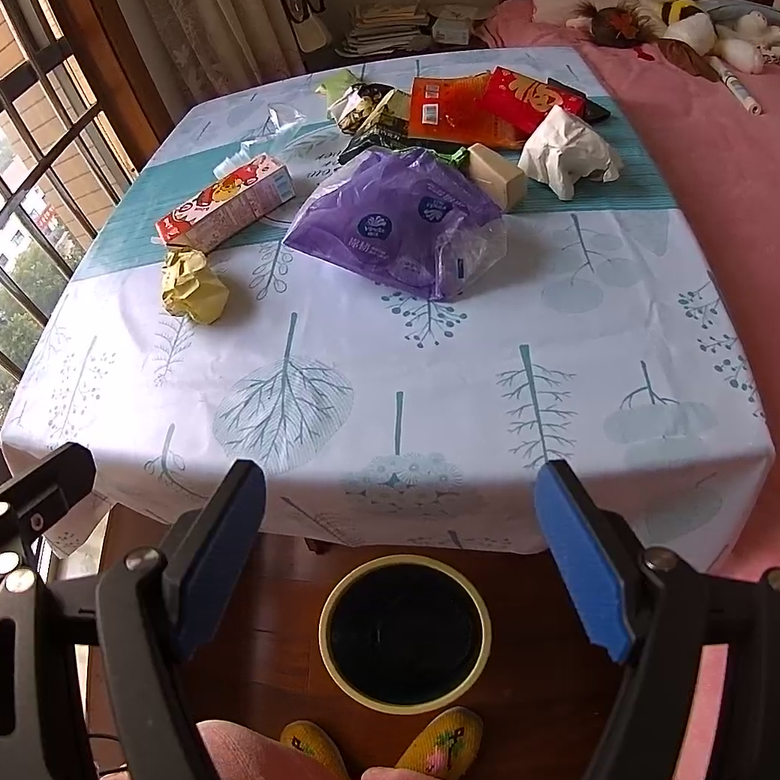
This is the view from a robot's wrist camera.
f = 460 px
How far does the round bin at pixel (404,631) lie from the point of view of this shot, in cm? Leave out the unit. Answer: 71.1
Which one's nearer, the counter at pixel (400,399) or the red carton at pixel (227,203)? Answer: counter
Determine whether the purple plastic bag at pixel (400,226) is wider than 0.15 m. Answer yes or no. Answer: no
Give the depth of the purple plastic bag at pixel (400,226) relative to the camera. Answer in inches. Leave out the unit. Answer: 12.8
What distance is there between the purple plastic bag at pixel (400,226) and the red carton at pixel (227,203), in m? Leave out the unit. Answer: 0.183
